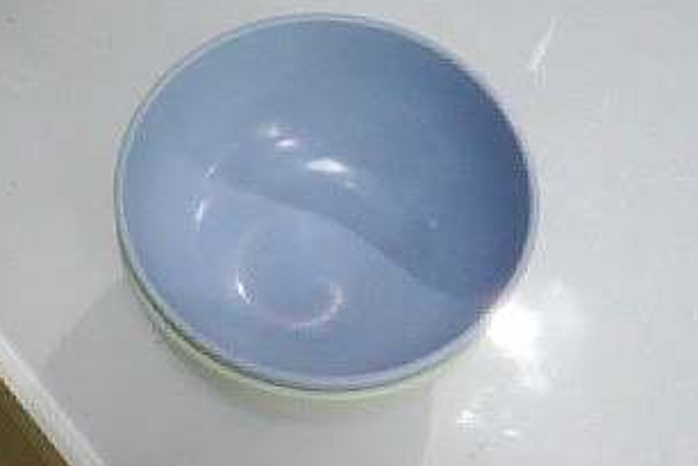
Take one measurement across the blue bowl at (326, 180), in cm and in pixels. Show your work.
True size ≈ 13.3 cm
Edge pixels: (117, 204), (530, 204)
Apparent size = 530 - 117 = 413 px
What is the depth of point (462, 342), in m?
0.335
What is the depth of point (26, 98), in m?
0.461
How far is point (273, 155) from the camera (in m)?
0.412
